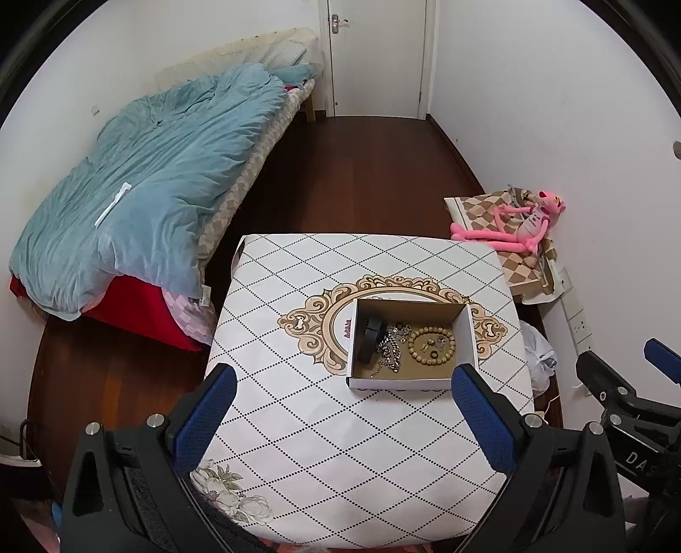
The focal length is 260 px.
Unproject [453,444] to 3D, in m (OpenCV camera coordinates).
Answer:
(0.168, 0.233, 0.316)

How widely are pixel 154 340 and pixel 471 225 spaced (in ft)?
4.519

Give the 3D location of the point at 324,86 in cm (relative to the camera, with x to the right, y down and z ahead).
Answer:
(-15.3, -177.0, 179.0)

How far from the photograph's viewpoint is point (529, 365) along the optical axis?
614mm

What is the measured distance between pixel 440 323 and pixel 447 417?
0.514ft

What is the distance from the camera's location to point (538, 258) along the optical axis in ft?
2.530

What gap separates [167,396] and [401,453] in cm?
90.9

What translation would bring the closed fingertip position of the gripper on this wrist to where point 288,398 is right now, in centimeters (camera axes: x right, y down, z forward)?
(-8.1, 13.3, 23.9)

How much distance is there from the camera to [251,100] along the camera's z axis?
87.7cm

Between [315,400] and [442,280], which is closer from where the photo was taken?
[315,400]

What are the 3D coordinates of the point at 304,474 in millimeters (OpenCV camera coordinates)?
(-54, 267, 303)

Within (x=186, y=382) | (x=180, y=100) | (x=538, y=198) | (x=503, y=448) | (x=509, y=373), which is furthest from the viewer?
(x=180, y=100)

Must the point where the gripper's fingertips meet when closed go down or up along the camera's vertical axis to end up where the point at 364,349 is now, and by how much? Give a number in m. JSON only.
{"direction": "down", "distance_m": 0.054}

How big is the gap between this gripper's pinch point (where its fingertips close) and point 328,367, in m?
0.282

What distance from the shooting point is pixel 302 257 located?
522mm

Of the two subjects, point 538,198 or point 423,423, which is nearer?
point 423,423

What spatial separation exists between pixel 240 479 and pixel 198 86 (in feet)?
6.822

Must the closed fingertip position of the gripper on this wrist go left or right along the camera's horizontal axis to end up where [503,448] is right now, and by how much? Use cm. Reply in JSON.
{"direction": "right", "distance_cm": 5.4}

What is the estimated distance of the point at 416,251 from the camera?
0.521 meters

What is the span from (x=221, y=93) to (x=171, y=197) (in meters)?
1.303

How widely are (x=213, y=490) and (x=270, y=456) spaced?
0.122 metres

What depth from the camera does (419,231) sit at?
1193 millimetres

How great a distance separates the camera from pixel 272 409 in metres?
0.360

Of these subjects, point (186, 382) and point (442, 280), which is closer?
point (442, 280)

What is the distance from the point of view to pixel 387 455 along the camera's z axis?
12.46 inches

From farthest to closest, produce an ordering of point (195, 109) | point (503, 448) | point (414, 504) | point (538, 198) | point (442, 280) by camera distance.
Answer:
point (195, 109) → point (538, 198) → point (442, 280) → point (414, 504) → point (503, 448)

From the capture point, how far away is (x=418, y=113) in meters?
1.973
